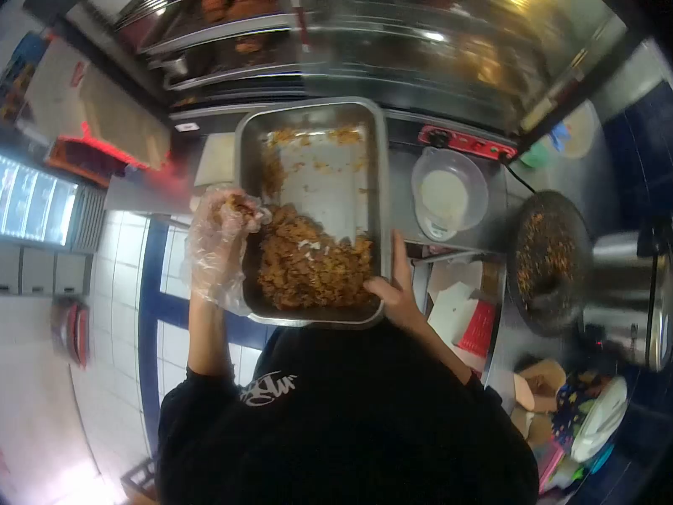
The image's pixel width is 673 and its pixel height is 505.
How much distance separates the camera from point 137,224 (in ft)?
4.585

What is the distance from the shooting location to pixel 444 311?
909 mm

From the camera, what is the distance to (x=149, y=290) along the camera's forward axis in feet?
4.562

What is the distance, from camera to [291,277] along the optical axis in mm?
382

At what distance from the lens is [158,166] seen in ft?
1.606

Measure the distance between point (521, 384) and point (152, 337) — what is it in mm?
1980

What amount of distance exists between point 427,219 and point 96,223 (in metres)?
2.165

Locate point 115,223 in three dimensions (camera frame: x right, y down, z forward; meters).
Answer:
(-1.593, -0.211, 1.370)

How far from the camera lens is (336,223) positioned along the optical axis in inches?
15.20

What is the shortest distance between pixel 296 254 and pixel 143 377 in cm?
192.2

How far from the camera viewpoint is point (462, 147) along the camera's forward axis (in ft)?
1.646

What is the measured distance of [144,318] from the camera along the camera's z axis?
1.400 meters

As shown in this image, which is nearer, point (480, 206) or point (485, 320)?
point (480, 206)

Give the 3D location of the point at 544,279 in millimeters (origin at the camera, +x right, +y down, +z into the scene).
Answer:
(512, 67, 480)

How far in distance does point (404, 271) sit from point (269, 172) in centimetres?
25.1

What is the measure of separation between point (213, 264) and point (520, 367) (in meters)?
0.713

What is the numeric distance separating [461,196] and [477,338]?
548mm

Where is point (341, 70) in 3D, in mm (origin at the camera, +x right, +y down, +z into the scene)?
(17, -346, 406)

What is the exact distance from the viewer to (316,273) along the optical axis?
15.08 inches
